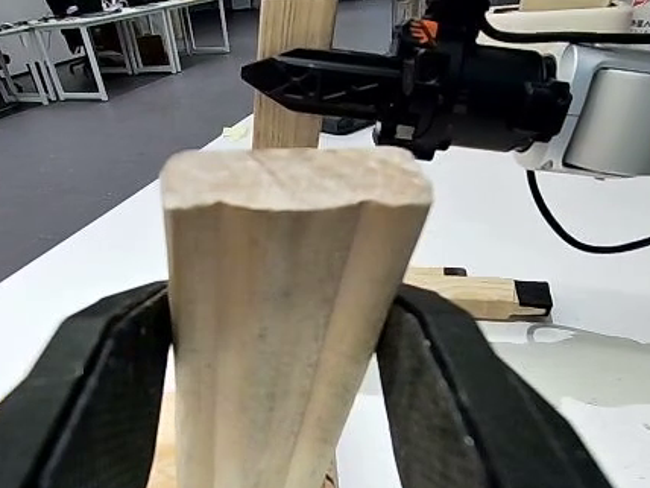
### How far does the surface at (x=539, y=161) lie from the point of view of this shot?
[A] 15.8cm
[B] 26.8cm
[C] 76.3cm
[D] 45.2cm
B

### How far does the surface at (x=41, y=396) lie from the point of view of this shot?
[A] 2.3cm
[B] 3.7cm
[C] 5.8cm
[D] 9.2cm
C

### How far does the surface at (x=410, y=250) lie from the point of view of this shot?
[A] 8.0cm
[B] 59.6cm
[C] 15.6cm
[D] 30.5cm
A

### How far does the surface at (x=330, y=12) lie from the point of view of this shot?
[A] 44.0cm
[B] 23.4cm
B

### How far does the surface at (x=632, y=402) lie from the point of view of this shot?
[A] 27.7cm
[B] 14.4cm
A

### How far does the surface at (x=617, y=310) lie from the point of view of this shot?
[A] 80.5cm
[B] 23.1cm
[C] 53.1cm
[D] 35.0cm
D

